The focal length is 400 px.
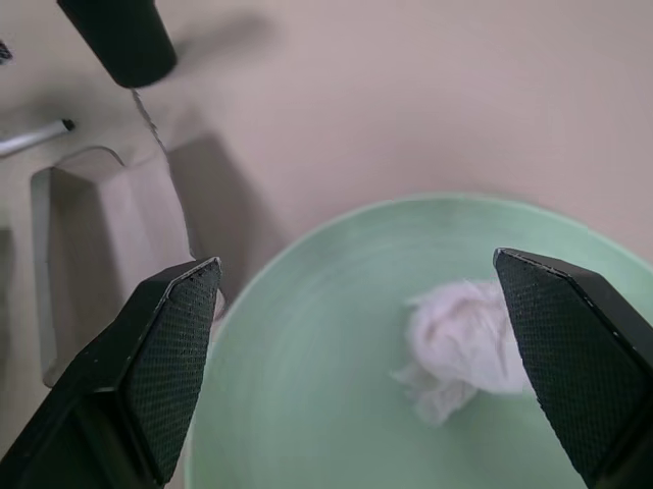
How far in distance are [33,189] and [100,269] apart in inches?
3.04

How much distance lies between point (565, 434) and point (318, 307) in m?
0.131

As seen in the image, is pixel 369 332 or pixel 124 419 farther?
pixel 369 332

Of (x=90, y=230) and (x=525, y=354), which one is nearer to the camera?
(x=525, y=354)

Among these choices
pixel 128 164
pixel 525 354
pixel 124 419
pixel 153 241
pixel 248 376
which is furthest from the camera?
pixel 128 164

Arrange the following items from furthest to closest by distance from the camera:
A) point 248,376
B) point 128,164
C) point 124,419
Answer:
1. point 128,164
2. point 248,376
3. point 124,419

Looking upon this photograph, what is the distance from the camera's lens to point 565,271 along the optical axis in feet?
0.254

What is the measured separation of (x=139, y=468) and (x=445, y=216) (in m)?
0.172

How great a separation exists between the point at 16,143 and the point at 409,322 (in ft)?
1.157

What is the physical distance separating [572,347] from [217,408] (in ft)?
0.447

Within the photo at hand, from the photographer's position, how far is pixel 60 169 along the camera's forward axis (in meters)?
0.265

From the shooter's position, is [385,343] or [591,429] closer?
[591,429]

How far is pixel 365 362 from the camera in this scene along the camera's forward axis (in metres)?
0.183

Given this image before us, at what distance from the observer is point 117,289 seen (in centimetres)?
23.1

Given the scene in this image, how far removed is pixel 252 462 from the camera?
15.9 centimetres

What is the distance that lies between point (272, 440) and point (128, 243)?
6.16 inches

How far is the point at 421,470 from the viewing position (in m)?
0.155

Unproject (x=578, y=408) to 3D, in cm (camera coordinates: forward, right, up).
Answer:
(7.0, 4.5, -2.9)

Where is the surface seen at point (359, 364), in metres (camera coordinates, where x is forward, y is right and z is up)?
(0.182, 0.016, -0.054)

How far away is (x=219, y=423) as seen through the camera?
0.161 m

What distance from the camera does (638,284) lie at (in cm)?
16.3

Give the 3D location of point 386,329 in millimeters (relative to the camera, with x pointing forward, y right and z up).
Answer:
(189, 29, -40)

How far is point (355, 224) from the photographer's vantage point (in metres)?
0.205
